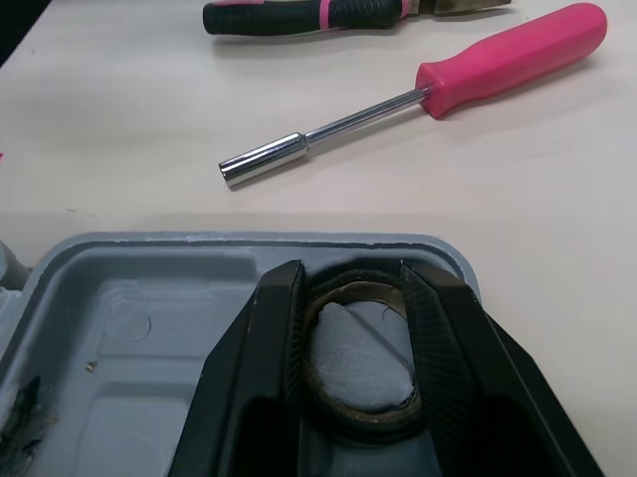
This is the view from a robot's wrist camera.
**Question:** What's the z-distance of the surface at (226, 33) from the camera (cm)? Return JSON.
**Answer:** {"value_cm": 18.5}

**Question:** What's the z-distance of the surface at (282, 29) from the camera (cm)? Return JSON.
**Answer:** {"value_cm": 18.2}

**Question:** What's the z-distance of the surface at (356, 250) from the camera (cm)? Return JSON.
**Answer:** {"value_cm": 10.0}

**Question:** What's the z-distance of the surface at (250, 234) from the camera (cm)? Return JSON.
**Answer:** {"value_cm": 10.3}

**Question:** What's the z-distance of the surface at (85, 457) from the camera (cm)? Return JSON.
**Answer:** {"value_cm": 8.7}

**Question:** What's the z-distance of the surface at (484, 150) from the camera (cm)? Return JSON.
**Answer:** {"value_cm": 13.9}

